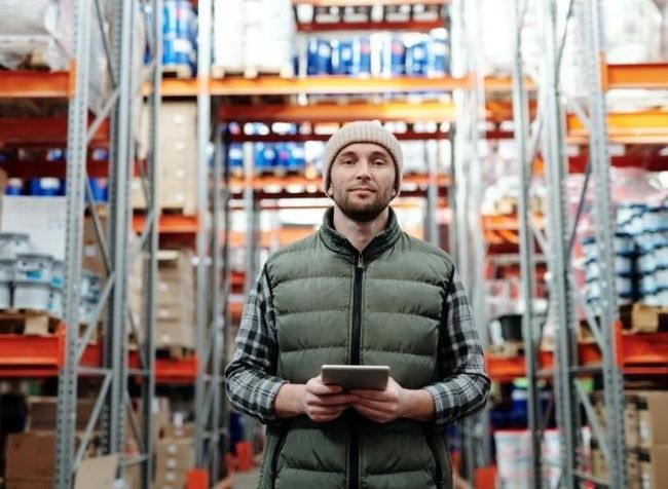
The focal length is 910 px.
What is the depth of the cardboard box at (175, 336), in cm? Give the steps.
Edge pixels: (155, 334), (194, 334)
Actual size: about 35.6 cm
Size in the image = 194 - 155 = 39 px
Distance from the camera = focal length * actual size / size in the image = 910 * 35.6 / 39 = 830.7 cm
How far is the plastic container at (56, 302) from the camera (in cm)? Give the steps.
Edge pixels: (57, 288), (55, 317)
Actual size: about 16.9 cm
Size in the image = sqrt((57 - 55)^2 + (317 - 288)^2) = 29 px
Distance from the camera = focal length * actual size / size in the image = 910 * 16.9 / 29 = 530.3 cm
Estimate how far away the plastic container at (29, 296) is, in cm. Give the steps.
Edge pixels: (12, 296), (50, 296)
Actual size: about 21.4 cm
Size in the image = 50 - 12 = 38 px
Distance from the camera = focal length * actual size / size in the image = 910 * 21.4 / 38 = 512.5 cm
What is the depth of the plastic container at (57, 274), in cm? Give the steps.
Edge pixels: (59, 260), (57, 288)
Actual size: about 16.6 cm
Size in the image = sqrt((59 - 57)^2 + (288 - 260)^2) = 28 px
Distance from the camera = focal length * actual size / size in the image = 910 * 16.6 / 28 = 539.5 cm
